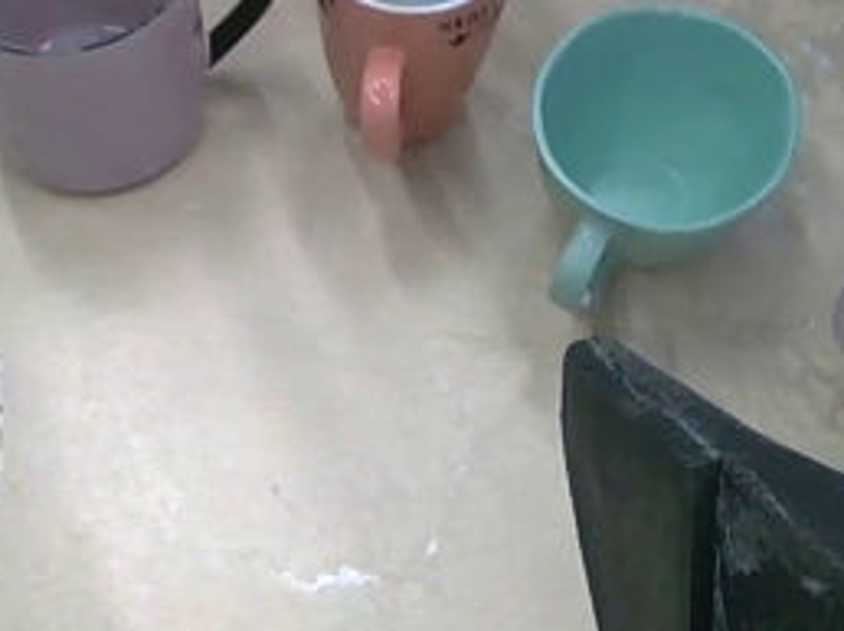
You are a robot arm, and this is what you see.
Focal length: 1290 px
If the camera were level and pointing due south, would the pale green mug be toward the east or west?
west
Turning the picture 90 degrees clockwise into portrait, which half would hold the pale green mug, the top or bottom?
bottom
